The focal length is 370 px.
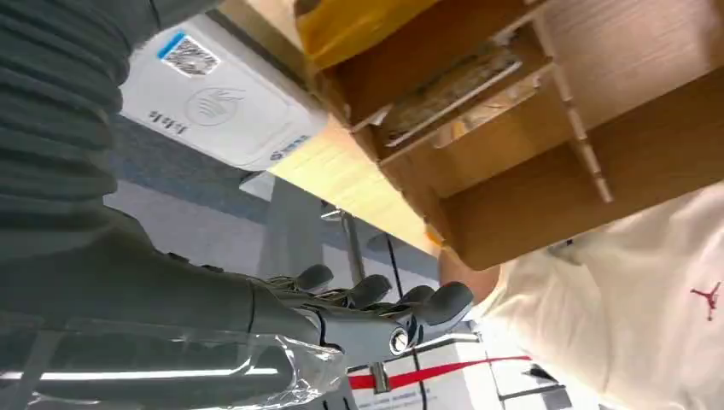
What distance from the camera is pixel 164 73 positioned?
20.4 centimetres

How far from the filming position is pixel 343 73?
21.2 cm

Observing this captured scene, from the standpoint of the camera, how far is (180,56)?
7.79 inches

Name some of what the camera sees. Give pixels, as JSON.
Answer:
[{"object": "white sensor", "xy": [213, 102]}]

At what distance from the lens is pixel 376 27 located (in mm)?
187
